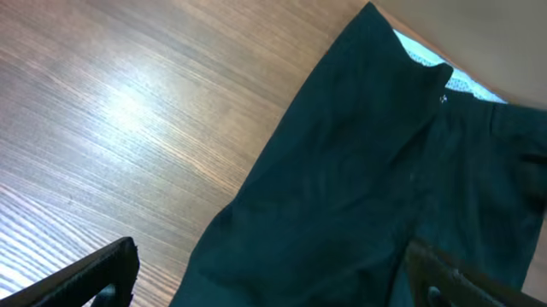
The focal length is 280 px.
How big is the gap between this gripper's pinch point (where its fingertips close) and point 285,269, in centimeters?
28.0

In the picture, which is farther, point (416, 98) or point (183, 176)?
point (416, 98)

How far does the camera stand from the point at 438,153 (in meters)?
0.436

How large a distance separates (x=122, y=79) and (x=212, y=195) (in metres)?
0.188

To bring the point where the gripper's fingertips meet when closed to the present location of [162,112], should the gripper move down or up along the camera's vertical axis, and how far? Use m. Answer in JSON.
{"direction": "up", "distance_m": 0.088}

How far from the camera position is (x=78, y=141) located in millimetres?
332

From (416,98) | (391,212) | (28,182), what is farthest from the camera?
(416,98)

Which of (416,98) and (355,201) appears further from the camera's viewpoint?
(416,98)

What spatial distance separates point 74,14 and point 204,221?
0.311 metres

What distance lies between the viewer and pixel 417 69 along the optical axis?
0.446 metres

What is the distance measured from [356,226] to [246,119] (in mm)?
213

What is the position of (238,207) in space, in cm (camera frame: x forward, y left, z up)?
(35.6, 4.6, -6.9)

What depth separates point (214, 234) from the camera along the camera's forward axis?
0.346 m

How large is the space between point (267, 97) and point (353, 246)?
237mm

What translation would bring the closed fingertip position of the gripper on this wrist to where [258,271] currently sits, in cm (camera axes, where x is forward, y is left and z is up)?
(24.9, 1.9, -11.3)

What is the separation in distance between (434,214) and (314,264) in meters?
0.205

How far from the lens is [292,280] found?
35.2 cm

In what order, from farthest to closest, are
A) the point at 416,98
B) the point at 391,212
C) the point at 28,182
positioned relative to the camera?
the point at 416,98 → the point at 391,212 → the point at 28,182

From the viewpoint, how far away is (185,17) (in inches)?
15.00

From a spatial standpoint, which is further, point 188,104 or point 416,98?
point 416,98

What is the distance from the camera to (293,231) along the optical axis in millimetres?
362

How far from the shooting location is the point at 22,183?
12.35 inches

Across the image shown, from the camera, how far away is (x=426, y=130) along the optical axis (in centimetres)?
43.5

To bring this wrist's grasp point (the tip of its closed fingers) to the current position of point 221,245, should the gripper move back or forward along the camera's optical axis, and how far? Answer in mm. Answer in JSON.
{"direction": "forward", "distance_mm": 247}

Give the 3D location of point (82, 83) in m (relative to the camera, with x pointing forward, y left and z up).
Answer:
(0.341, 0.238, 0.087)

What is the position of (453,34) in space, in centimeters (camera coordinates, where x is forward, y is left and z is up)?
(42.9, -28.0, 18.7)

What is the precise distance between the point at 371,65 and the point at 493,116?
0.787ft
